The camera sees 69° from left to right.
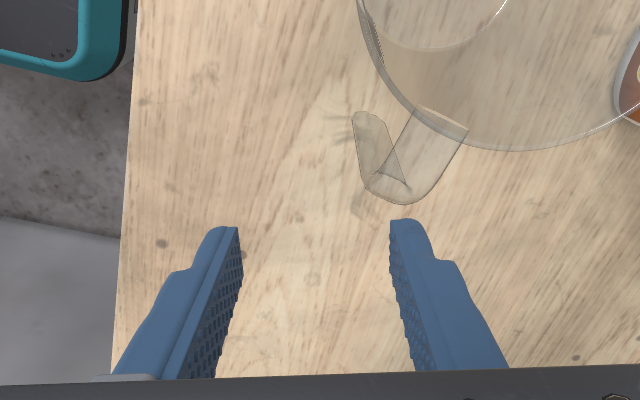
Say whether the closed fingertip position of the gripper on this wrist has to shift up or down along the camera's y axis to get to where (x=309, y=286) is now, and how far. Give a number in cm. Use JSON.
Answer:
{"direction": "down", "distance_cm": 5.3}

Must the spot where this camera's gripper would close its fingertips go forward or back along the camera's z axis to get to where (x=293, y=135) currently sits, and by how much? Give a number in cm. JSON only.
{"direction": "forward", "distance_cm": 15.5}

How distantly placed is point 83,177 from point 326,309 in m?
1.151

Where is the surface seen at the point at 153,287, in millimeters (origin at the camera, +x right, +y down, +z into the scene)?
(-134, 70, 376)

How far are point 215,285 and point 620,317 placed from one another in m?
0.400

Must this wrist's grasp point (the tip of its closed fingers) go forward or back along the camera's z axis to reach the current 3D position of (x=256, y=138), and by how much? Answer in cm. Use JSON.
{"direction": "forward", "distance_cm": 15.5}

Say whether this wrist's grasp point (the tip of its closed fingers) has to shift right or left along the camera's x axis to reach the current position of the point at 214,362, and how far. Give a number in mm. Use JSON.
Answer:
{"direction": "left", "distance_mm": 26}

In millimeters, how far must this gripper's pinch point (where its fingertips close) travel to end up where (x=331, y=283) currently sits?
220

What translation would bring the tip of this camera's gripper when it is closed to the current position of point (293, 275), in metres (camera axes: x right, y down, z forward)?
(-0.019, 0.043, 0.209)

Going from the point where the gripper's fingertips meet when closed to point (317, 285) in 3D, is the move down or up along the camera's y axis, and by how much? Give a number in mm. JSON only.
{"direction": "down", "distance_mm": 52}

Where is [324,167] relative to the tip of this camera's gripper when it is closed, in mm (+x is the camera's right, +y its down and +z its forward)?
(5, -40, 166)

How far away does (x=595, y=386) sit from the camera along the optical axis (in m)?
0.069

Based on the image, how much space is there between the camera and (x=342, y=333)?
40.2 centimetres

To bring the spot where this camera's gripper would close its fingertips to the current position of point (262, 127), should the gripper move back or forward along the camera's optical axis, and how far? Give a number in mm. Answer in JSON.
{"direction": "forward", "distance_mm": 152}

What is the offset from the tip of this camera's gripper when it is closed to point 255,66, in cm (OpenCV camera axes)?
(-3.9, -10.1, 13.3)

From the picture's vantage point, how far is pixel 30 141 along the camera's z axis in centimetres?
126.1

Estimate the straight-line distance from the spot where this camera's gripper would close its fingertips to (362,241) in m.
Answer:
0.199

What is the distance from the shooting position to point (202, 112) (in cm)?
30.9

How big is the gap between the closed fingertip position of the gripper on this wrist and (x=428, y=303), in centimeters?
5.8

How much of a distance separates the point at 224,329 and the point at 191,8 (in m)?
0.216
